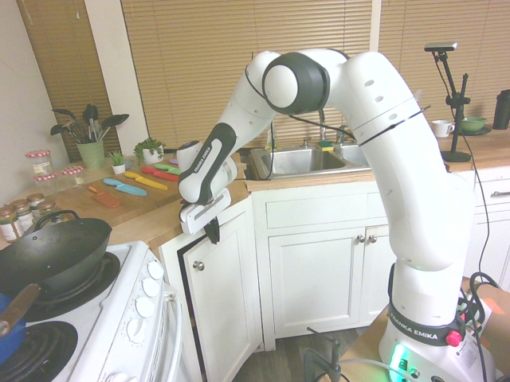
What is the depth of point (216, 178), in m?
0.820
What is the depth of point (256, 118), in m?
0.677
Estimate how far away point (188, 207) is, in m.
0.937
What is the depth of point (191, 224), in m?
0.938
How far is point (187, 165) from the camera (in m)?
0.888
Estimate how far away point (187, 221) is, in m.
0.925
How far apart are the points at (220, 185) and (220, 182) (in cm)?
0.9
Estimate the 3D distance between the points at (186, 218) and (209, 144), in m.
0.295
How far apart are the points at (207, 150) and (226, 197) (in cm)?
34.2
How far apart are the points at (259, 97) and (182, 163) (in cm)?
34.7
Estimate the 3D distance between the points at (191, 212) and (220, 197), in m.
0.128
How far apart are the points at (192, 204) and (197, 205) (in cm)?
1.5
